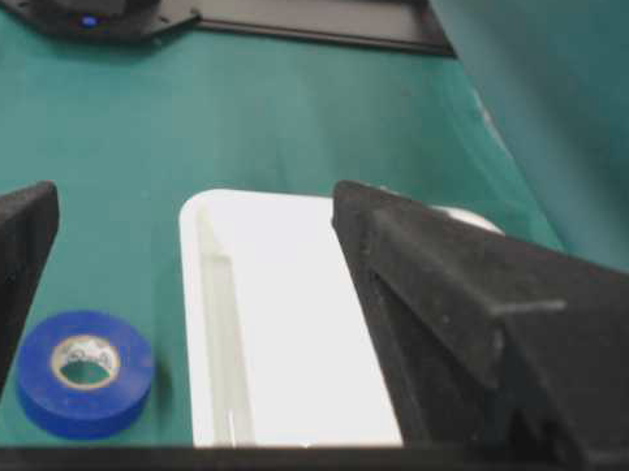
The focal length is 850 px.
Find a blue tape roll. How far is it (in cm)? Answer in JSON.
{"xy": [70, 409], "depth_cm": 42.5}
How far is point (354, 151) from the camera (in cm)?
69.0
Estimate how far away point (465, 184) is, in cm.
68.1
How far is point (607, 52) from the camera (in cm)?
59.6
